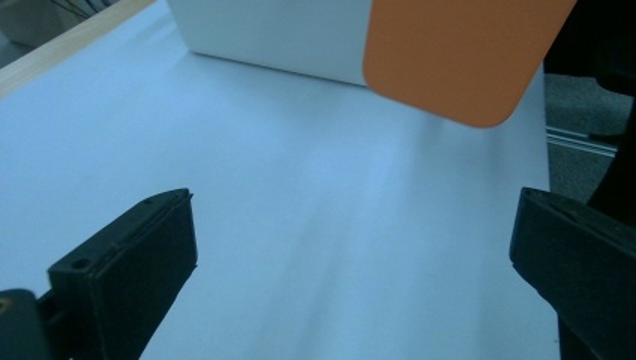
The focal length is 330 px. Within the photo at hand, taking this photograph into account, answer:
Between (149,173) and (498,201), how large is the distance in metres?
0.27

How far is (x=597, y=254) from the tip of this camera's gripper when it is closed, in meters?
0.07

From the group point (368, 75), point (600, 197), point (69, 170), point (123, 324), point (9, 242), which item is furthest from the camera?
point (600, 197)

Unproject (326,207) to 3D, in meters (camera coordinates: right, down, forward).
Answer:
(0.006, 0.020, 0.238)

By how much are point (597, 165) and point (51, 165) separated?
4.039 feet

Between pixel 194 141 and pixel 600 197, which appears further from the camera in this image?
pixel 600 197

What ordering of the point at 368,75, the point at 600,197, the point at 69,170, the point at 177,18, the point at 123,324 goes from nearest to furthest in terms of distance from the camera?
the point at 123,324
the point at 368,75
the point at 69,170
the point at 177,18
the point at 600,197

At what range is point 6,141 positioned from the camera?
285 mm

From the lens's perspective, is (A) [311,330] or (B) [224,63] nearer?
(A) [311,330]

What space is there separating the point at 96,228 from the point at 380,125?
9.32 inches

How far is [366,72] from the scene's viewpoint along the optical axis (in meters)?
0.17

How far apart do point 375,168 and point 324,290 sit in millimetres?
106

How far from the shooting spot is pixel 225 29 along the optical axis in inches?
12.63

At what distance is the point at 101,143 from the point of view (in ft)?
0.93

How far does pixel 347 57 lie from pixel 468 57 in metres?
0.17

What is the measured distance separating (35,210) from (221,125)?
153 mm

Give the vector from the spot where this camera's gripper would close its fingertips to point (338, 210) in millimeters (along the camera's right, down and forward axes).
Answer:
(5, 15, 123)

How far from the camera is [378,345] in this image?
0.18 metres

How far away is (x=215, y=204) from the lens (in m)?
0.24

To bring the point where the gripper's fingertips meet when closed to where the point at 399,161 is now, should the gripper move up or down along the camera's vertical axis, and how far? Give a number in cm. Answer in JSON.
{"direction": "up", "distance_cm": 2.3}

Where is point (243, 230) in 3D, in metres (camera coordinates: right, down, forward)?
(-0.052, 0.035, 0.228)

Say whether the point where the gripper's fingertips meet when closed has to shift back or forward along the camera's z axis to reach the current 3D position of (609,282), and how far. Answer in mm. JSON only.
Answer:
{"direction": "back", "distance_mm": 49}

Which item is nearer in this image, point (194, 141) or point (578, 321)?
point (578, 321)

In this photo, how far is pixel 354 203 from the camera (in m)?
0.24

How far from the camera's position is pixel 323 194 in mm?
245

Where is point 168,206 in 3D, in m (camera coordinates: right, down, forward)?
(-0.037, 0.006, 0.081)

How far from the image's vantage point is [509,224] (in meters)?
0.23
